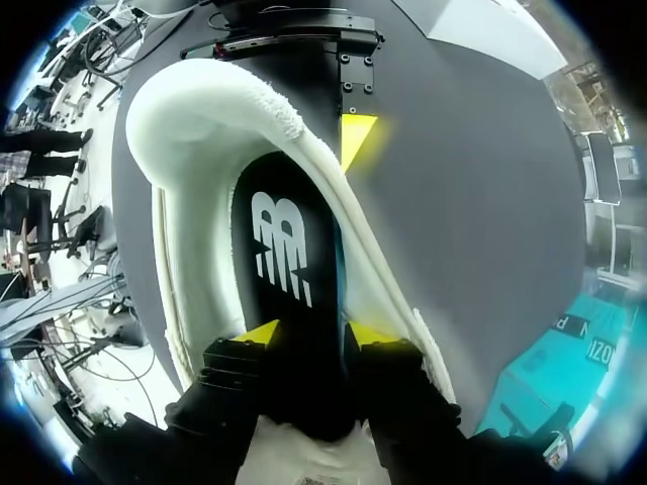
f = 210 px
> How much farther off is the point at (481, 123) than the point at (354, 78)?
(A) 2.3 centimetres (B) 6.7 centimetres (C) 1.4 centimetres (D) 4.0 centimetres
(D)
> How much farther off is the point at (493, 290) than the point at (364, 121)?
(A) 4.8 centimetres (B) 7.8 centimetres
(A)
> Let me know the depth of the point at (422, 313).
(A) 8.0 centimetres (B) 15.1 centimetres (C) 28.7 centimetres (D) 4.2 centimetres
(B)
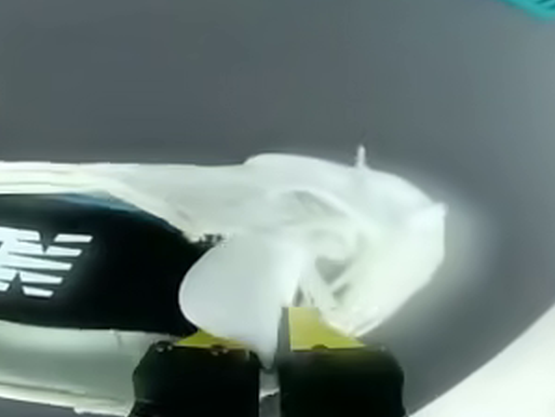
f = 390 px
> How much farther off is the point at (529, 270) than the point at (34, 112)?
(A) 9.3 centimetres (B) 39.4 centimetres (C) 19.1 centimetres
(C)
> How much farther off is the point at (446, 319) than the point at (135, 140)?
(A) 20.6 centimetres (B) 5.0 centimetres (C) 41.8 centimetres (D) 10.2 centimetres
(D)
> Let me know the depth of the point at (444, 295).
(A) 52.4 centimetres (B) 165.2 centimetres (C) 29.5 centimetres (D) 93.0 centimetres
(C)
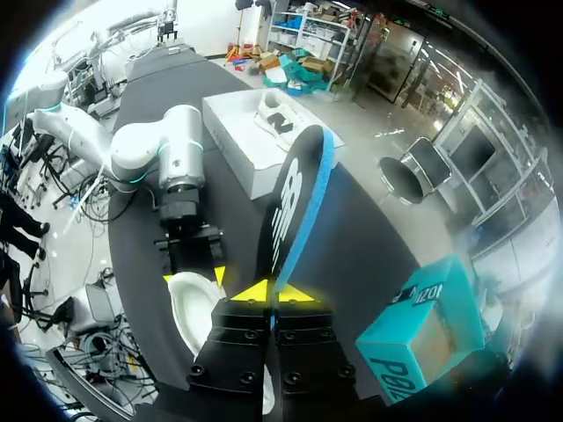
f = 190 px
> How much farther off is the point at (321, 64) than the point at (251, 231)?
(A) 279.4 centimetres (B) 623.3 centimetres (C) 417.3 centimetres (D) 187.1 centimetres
(D)
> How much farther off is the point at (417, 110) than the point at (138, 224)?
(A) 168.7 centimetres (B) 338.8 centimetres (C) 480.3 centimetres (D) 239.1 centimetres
(B)
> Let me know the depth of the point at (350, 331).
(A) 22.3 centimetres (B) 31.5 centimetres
(B)
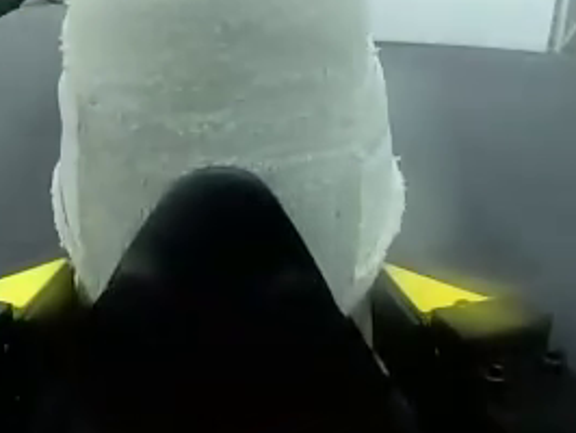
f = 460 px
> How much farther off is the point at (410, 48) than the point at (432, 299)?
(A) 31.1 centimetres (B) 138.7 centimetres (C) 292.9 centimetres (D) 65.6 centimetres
(A)
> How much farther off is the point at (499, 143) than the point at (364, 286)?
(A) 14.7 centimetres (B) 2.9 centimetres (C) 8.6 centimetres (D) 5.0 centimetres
(A)
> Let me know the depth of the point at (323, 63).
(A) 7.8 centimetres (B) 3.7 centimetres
(A)
